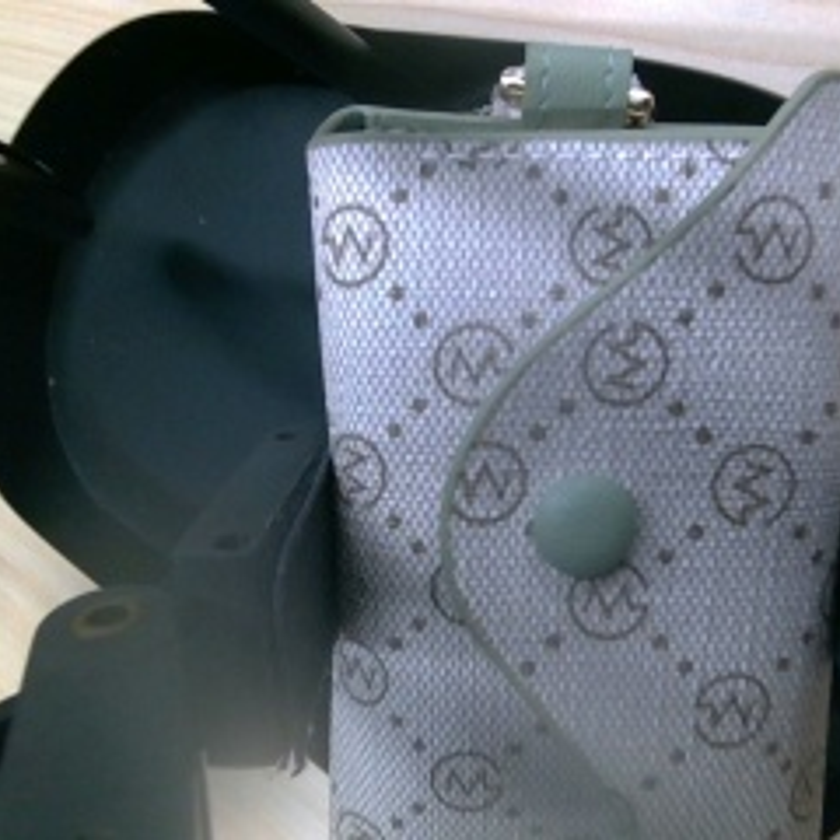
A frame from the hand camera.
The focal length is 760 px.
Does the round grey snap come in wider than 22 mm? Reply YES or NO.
NO

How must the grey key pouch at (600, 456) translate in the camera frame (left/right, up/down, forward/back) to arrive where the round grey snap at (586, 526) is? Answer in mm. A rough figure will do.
left 1 mm, down 7 mm, back 0 mm

